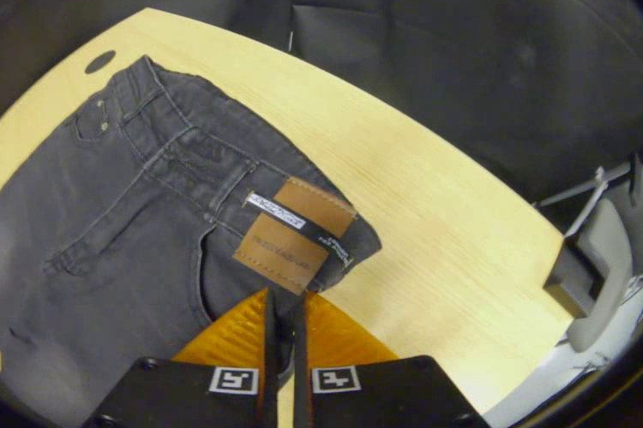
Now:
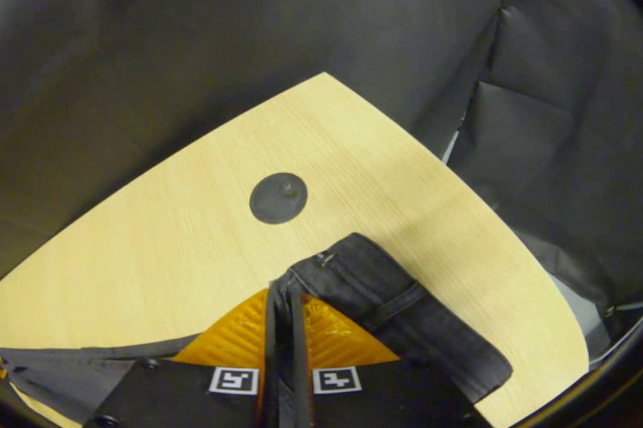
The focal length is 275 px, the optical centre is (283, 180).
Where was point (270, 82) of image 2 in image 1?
[108, 19]
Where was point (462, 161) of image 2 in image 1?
hidden
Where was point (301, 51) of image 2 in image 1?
[127, 1]
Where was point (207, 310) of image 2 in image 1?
[56, 127]
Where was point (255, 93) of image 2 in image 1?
[99, 27]
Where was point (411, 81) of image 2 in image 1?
[214, 7]
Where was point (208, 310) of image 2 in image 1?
[56, 126]
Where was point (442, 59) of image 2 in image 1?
out of view
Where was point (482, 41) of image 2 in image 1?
out of view
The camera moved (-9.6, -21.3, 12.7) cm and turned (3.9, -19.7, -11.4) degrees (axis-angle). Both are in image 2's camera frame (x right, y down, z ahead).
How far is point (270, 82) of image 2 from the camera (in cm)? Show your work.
In image 1: (108, 19)
Lens distortion: too large to triangulate
Depth by eye ≈ 30.5 cm
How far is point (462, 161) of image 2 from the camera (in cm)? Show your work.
In image 1: hidden, so can't triangulate
Depth by eye ≈ 65.1 cm
